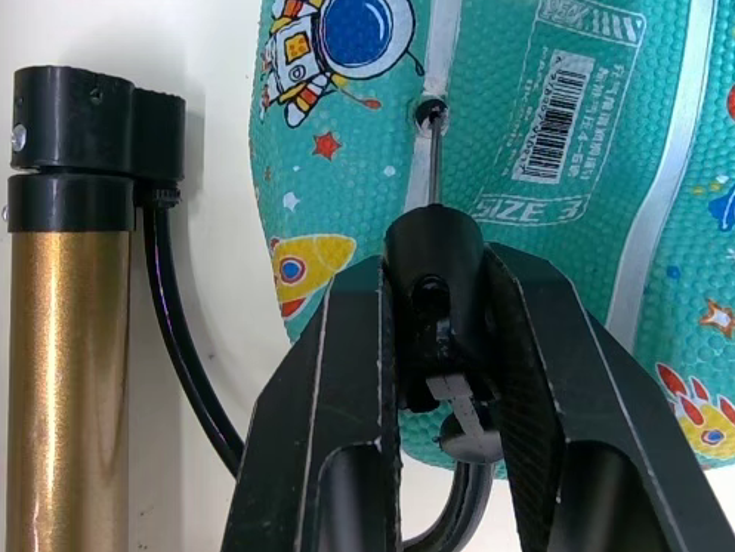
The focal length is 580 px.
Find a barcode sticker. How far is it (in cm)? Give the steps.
Position in the image: (540, 163)
Edges: (535, 180), (572, 54)
Apparent size = √((572 − 535)² + (180 − 54)²) = 131 px
Real size ≈ 2.8 cm
Distance from the camera = focal length × real size / apparent size = 580 × 2.8 / 131 = 12.4 cm
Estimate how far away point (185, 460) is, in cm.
16.4
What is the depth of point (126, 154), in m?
0.144
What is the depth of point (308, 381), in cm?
6.8
